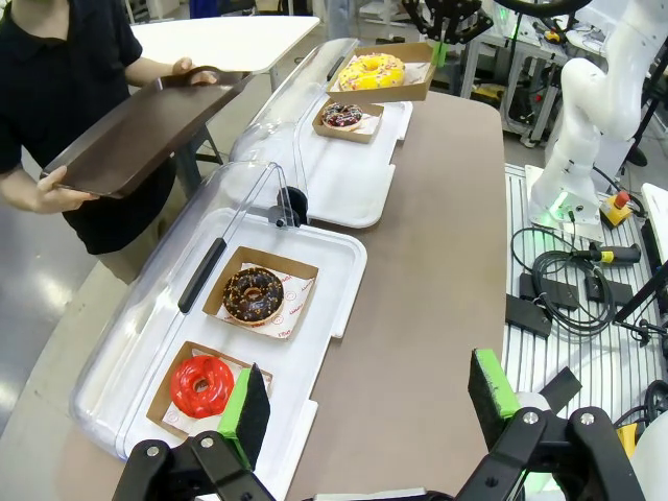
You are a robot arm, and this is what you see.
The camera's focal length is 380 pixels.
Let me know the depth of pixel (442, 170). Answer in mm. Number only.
768
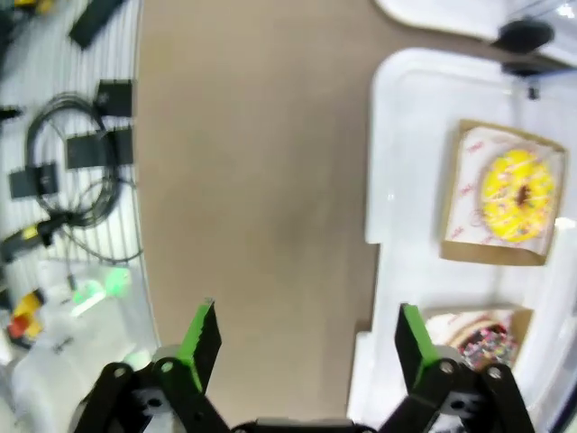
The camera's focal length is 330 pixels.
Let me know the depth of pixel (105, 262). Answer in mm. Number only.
514
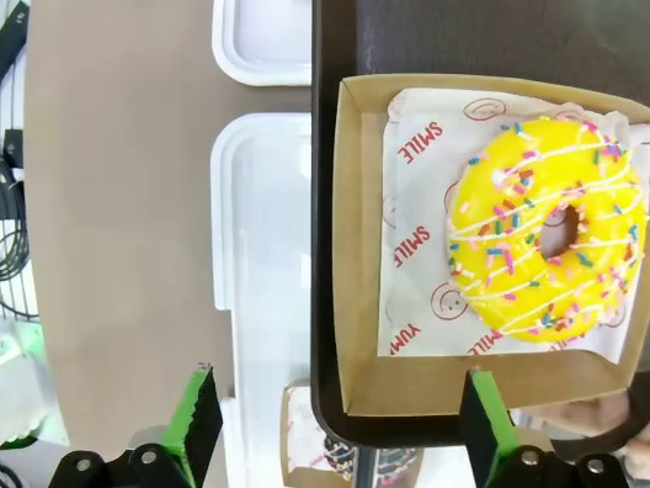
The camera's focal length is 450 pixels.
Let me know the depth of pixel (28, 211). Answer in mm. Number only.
432
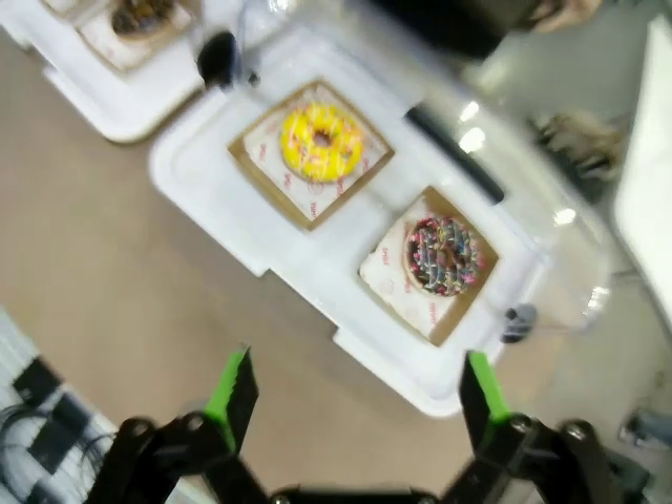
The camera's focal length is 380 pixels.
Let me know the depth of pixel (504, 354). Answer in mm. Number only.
466
